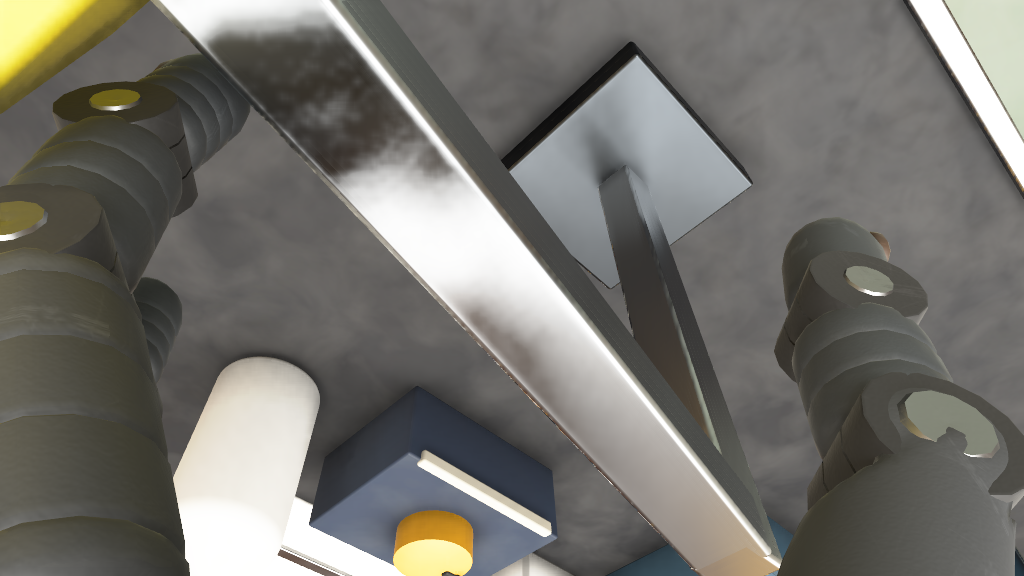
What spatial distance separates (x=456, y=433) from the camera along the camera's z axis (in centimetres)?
47.4

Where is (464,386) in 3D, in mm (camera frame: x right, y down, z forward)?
(-33, 69, 477)

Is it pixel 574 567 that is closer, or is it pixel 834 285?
pixel 834 285

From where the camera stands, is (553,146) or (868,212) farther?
(868,212)

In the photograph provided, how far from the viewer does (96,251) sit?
0.235 ft

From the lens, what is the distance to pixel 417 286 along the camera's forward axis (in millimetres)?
422

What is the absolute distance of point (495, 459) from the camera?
0.490 meters

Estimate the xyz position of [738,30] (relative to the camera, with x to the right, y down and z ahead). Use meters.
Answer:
(0.110, -0.125, 0.330)

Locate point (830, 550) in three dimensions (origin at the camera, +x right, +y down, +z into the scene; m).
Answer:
(0.035, 0.029, 0.075)

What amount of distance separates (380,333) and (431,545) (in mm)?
144

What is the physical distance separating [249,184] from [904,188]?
36.8 centimetres

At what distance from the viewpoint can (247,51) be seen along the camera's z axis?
0.099 meters

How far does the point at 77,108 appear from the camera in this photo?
0.094m

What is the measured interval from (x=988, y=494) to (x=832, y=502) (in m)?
0.018

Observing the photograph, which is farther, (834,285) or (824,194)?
(824,194)

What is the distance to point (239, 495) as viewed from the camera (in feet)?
1.218

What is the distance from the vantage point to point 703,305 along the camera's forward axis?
17.18 inches

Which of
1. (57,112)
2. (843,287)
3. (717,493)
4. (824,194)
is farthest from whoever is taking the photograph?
(824,194)

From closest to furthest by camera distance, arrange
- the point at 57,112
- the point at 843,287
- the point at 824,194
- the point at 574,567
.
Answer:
the point at 57,112 → the point at 843,287 → the point at 824,194 → the point at 574,567

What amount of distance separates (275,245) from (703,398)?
277 mm

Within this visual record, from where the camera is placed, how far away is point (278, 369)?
0.446 meters

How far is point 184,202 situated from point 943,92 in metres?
0.379

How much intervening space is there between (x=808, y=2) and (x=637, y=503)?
0.876ft
